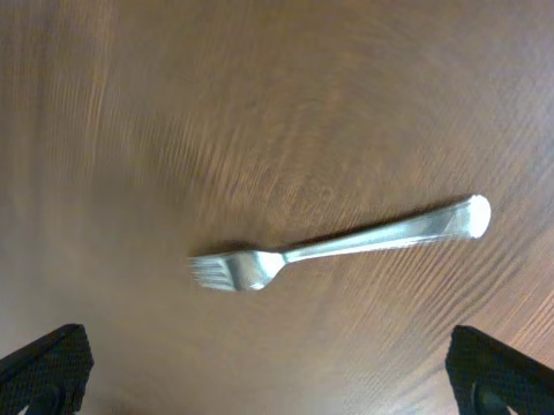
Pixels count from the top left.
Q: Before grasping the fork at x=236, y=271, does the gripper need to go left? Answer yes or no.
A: yes
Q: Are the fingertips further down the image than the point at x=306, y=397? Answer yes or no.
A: No.
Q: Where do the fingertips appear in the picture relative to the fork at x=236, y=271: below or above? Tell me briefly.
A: In the picture, the fingertips are below the fork at x=236, y=271.
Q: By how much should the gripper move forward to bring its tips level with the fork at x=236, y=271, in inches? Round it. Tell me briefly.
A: About 6 inches along the axis.
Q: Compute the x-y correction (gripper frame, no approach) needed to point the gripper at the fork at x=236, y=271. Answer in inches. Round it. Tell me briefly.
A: You'd move 1 inch to the left and 3 inches down.
